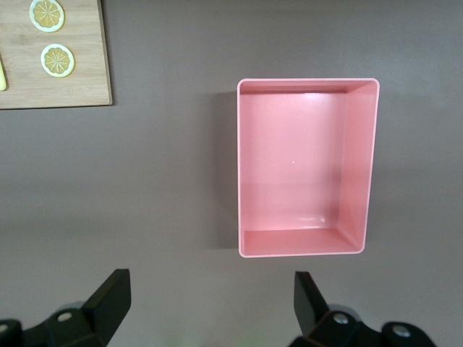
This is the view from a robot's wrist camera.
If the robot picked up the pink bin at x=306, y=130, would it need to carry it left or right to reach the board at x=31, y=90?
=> left
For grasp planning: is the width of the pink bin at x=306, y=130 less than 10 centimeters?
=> no
